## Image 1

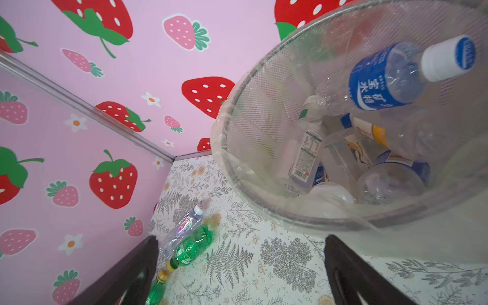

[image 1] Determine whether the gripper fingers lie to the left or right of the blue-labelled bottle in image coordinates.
Left
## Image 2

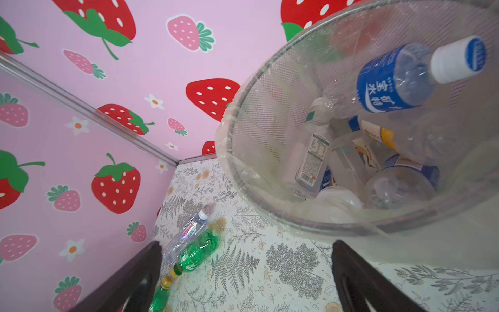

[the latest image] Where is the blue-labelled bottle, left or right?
Right
